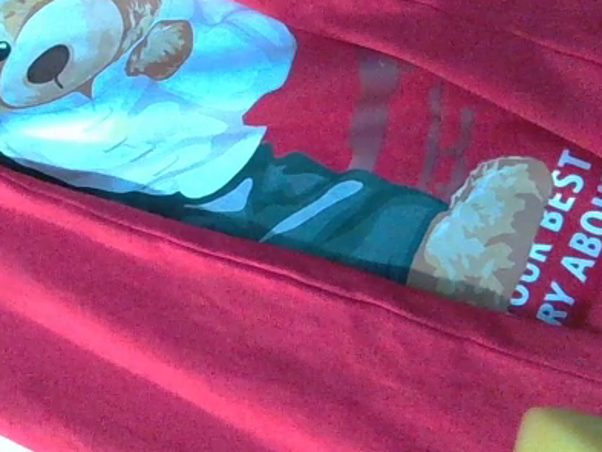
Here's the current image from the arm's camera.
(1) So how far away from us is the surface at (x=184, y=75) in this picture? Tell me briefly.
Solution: Roughly 19.9 cm from the viewpoint.
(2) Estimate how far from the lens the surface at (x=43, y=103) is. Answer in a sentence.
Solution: The depth is 20.5 cm.
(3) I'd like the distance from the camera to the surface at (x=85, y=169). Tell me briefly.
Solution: About 21.1 cm.
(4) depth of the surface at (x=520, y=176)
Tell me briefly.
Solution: Close to 19.1 cm.
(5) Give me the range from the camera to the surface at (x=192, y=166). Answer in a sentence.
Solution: I'd estimate 20.6 cm.
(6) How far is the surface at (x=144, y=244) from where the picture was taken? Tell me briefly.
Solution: Estimated at 20.1 cm.
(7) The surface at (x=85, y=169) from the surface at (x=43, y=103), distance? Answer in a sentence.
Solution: It comes to 2.8 cm.
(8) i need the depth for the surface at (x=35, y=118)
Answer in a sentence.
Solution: It's about 20.3 cm away.
